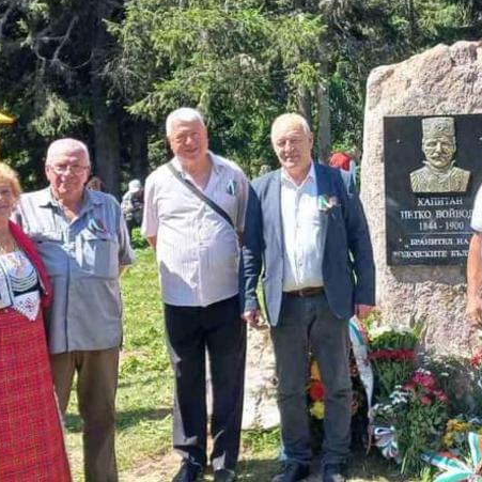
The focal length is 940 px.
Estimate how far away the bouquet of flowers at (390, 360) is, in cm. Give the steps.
Endpoints: (385, 330), (385, 399)
Physical size ≈ 36.4 cm
Apparent size = 399 − 330 = 69 px
Depth = focal length × physical size / apparent size = 940 × 36.4 / 69 = 495.9 cm
